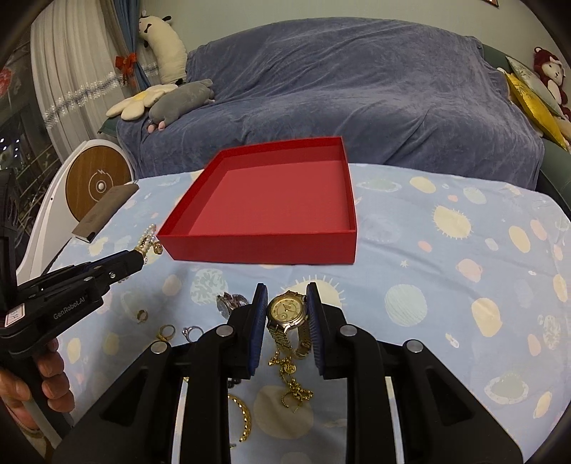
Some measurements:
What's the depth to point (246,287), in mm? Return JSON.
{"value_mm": 230}
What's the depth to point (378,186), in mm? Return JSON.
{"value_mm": 317}
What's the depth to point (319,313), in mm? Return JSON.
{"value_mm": 88}
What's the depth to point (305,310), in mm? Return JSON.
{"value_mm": 105}
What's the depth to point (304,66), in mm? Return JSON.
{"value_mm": 896}
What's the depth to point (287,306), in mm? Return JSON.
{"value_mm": 108}
